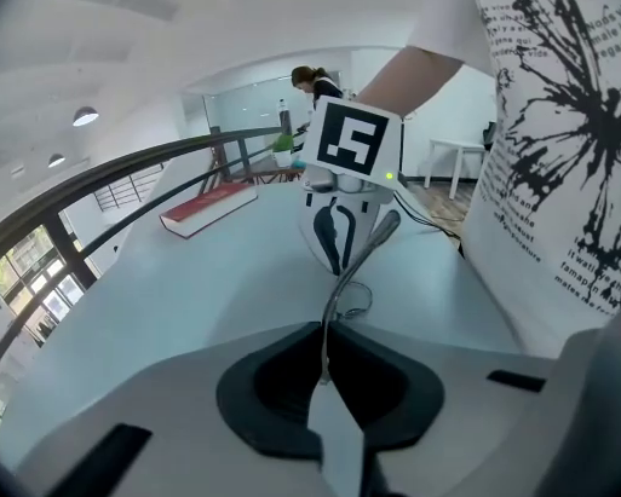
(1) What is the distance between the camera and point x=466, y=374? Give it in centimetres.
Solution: around 12.6 centimetres
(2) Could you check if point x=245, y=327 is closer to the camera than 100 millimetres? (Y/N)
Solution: N
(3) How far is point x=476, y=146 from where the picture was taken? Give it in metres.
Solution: around 1.618 metres
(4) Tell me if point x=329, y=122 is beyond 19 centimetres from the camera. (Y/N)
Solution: N
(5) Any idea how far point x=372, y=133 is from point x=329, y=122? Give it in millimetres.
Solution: around 35 millimetres
